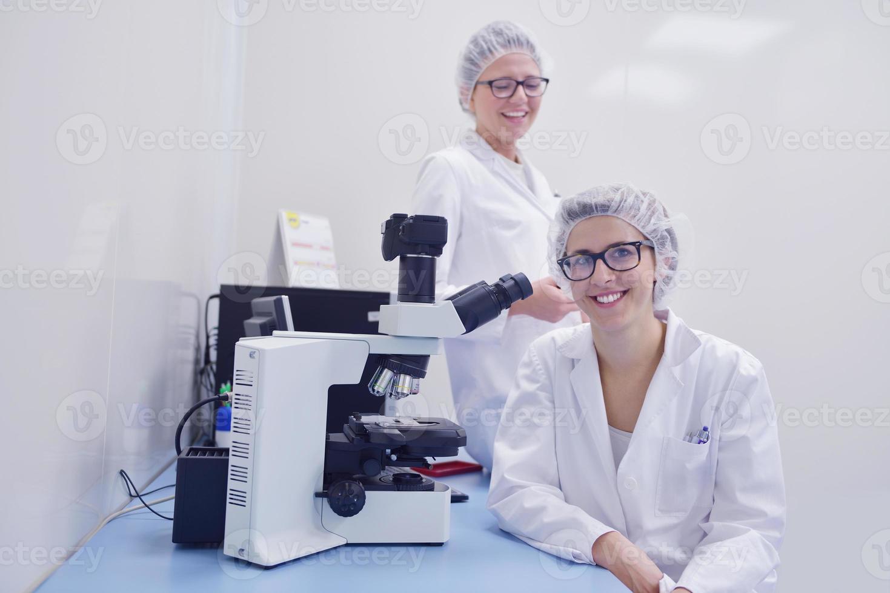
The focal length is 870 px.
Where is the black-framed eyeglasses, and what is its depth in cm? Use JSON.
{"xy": [608, 257], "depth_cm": 139.8}
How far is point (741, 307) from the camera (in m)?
2.498
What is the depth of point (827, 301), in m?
2.383
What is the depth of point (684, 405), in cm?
136.9
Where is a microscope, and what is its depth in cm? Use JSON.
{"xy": [354, 461], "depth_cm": 119.6}
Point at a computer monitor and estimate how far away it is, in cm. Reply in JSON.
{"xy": [308, 320], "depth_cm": 176.1}
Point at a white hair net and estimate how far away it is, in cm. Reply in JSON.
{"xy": [632, 215], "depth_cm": 139.7}
